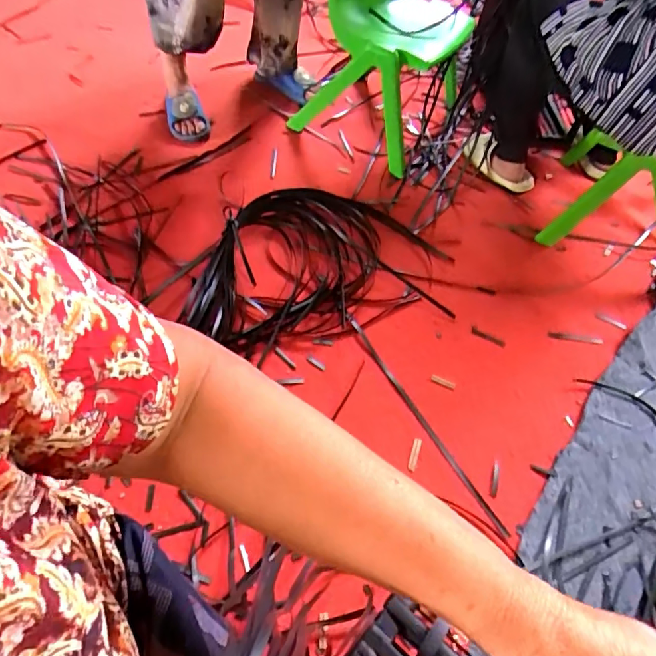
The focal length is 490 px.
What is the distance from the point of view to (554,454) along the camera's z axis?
2.706 feet

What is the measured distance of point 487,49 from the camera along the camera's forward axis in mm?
1314

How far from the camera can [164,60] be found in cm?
122.1

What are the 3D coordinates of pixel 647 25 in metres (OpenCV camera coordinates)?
(0.528, -0.499, 0.812)

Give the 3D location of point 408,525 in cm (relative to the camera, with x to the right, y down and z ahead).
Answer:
(4.2, 10.2, 25.4)

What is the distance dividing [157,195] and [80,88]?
1.483ft

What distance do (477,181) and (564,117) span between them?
49.0cm

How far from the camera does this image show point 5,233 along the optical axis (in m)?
0.189

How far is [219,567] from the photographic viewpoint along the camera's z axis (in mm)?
703

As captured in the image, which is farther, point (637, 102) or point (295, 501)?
point (637, 102)

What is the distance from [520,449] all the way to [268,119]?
38.43 inches

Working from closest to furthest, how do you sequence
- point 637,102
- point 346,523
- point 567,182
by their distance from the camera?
point 346,523 → point 637,102 → point 567,182

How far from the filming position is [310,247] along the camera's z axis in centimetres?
104.3

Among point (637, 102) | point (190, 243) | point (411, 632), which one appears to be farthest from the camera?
point (190, 243)

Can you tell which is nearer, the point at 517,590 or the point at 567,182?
the point at 517,590

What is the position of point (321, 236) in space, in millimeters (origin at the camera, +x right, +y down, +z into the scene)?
(-13, -195, 1051)

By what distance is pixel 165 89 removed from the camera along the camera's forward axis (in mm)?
1282

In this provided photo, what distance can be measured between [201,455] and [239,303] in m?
0.698

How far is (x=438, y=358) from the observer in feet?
3.027

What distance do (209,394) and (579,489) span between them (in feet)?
2.418

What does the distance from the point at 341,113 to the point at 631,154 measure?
727 millimetres

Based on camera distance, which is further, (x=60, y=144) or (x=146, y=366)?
(x=60, y=144)

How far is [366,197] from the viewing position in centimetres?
121.4
